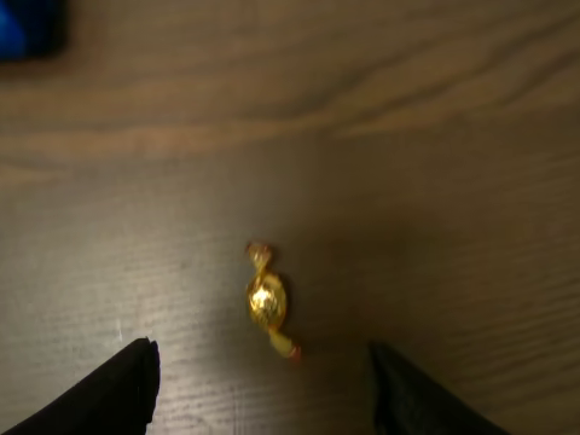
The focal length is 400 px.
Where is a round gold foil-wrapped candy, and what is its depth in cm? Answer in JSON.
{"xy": [266, 295], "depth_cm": 18.5}
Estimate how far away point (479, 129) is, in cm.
21.6
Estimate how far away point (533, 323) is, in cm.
20.3
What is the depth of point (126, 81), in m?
0.21
